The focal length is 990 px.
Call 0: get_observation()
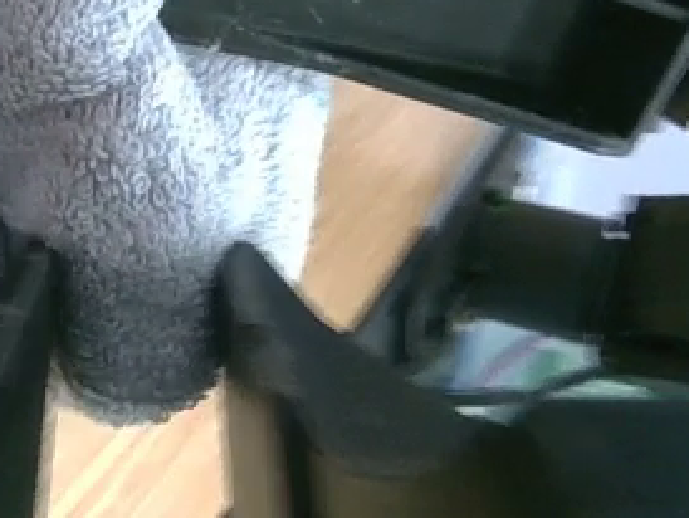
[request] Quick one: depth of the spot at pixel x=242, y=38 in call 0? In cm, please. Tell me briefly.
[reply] Depth: 14 centimetres.
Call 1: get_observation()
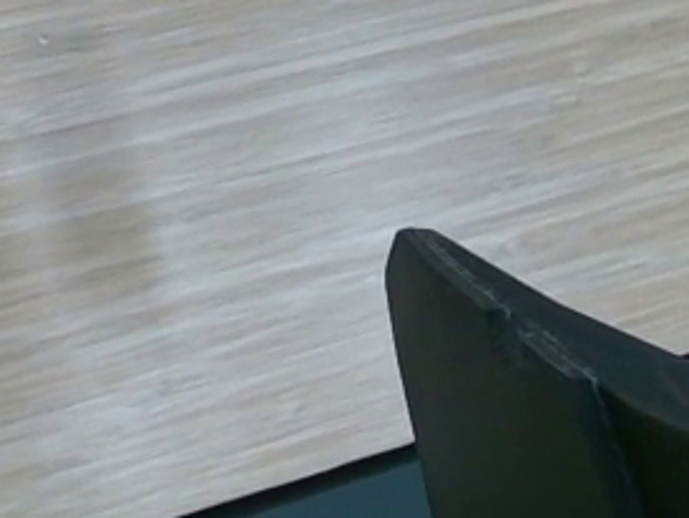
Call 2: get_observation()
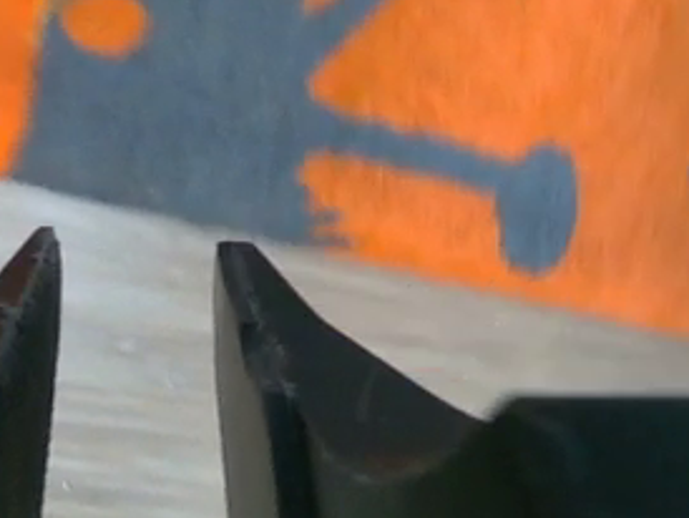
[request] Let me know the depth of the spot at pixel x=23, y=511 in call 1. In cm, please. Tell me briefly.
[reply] 30 centimetres, roughly.
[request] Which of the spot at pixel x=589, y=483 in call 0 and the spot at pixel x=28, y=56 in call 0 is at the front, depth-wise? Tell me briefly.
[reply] The spot at pixel x=589, y=483 in call 0 sits closer.
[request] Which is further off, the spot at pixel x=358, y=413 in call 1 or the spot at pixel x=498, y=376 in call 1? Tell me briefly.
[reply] The farther one is the spot at pixel x=358, y=413 in call 1.
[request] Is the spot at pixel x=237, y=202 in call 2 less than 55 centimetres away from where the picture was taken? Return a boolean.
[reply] true
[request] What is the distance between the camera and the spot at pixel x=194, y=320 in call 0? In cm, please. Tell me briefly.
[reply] It's about 14 centimetres away.
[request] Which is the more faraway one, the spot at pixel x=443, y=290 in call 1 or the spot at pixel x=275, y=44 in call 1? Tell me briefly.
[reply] Probably the spot at pixel x=275, y=44 in call 1.
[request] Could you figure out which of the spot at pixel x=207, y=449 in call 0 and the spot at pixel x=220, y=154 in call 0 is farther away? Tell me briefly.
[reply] I'd go with the spot at pixel x=207, y=449 in call 0.
